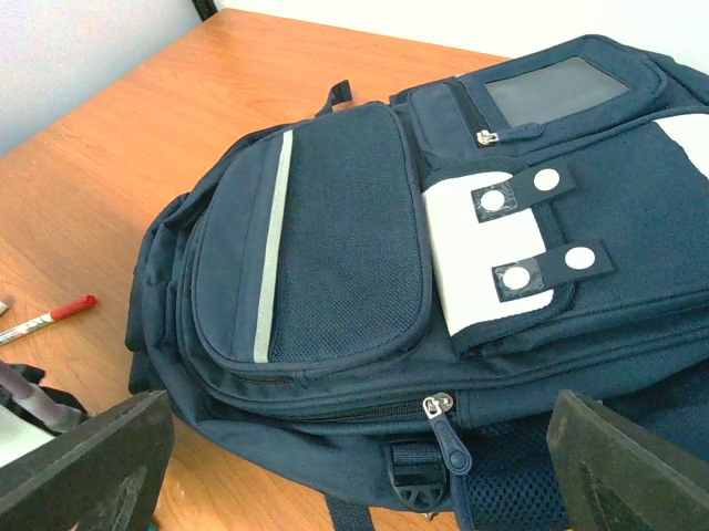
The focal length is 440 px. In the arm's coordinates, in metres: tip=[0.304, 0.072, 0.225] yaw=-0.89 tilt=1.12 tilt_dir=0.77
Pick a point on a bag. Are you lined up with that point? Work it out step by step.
Bag: at (372, 299)
Spot straight below the gripper: (418, 519)
Gap right in the image ≈ -0.016 m
Gap up in the image ≈ 0.109 m
Image right, in the arm's axes = (cos(yaw), sin(yaw)) = (cos(-0.89), sin(-0.89)) = (0.629, -0.777)
Image up, in the arm's axes = (-sin(yaw), cos(yaw)) = (0.777, 0.629)
Move = gap right × image right + gap up × image up = -0.016 × (0.629, -0.777) + 0.109 × (0.777, 0.629) = (0.075, 0.081) m
Goal = tip + move = (0.304, 0.072) + (0.075, 0.081) = (0.379, 0.153) m
Distance to move = √(0.075² + 0.081²) = 0.110 m
Lined up (within 0.02 m)? 0.110 ≥ 0.02, so no
